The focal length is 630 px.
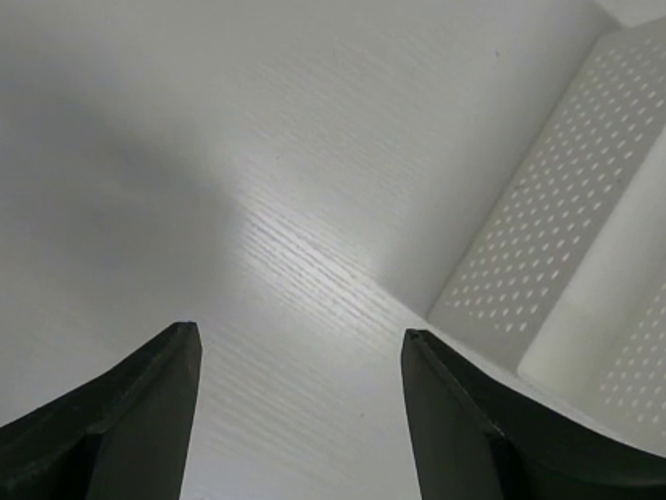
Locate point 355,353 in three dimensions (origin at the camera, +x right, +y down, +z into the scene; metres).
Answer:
(0.013, 0.059, 0.357)

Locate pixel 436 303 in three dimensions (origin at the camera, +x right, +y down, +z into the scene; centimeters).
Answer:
(6.0, 3.1, 36.6)

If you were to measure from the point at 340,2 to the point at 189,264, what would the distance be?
16.0 cm

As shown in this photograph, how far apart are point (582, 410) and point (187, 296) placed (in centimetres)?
25.2

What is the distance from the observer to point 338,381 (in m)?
0.36

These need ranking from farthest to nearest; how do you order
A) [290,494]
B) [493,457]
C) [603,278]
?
[603,278] > [290,494] > [493,457]

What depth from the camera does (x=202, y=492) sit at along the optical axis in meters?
0.34

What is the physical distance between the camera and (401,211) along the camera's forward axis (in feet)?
1.16

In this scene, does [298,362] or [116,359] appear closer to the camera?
[116,359]

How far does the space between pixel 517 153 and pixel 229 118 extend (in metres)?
0.17

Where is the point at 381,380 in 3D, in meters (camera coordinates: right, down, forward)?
(0.028, 0.075, 0.363)

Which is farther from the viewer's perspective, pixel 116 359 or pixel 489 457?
pixel 116 359

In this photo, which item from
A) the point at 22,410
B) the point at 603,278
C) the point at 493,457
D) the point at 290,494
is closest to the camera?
the point at 493,457

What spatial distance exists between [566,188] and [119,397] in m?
0.27

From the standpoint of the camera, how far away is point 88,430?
0.08 metres

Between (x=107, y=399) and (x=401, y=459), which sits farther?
(x=401, y=459)

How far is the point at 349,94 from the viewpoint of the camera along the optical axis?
0.34 metres

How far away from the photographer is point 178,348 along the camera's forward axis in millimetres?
128

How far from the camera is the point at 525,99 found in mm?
366

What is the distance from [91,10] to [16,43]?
3.9 cm

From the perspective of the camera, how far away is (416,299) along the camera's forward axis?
0.36 meters

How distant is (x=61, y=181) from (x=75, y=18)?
80 mm

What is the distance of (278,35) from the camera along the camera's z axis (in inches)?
12.81
